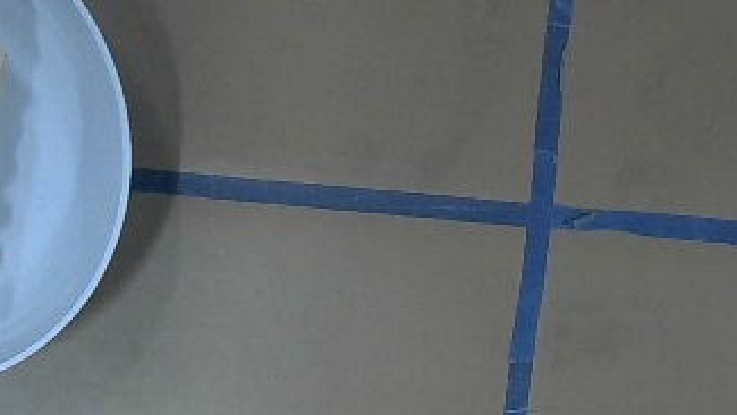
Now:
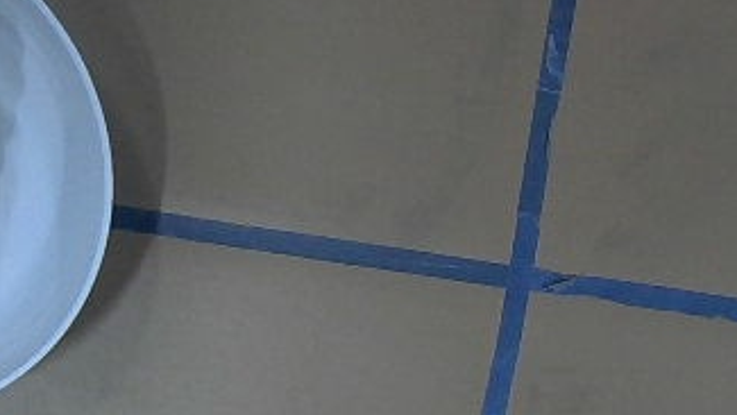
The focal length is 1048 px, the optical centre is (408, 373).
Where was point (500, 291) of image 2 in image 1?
[520, 230]
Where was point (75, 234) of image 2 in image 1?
[97, 197]
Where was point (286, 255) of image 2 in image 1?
[306, 206]
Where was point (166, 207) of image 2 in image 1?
[185, 167]
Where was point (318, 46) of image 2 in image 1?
out of view
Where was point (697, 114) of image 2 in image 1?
[709, 39]
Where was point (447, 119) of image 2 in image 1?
[458, 60]
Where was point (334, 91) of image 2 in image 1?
[344, 40]
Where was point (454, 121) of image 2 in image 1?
[465, 61]
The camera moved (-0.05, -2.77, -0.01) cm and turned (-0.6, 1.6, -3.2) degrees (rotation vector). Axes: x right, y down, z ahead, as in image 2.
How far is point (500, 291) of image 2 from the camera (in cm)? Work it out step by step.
Same point in image 1: (520, 230)
Lens distortion: small
With the camera's turn undone = (520, 230) rotated by (0.6, -1.6, 3.2) degrees = (499, 225)
Parallax in y = 225 - 291 = -66 px
Pixels from centre = 225 - 373 = -148 px
Depth = (focal length × move down - pixels from centre × move ahead) / parallax = (1048 × (-2.77) - (-148) × (-0.01)) / (-66) = (-2902.96 - 1.48) / (-66) = -2904.44 / (-66) = 44.0 cm
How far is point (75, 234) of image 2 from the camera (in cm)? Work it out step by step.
Same point in image 1: (97, 197)
Lens distortion: small
With the camera's turn undone = (97, 197) rotated by (0.6, -1.6, 3.2) degrees = (75, 166)
Parallax in y = 166 - 234 = -68 px
Pixels from centre = 166 - 373 = -207 px
Depth = (focal length × move down - pixels from centre × move ahead) / parallax = (1048 × (-2.77) - (-207) × (-0.01)) / (-68) = (-2902.96 - 2.07) / (-68) = -2905.03 / (-68) = 42.7 cm
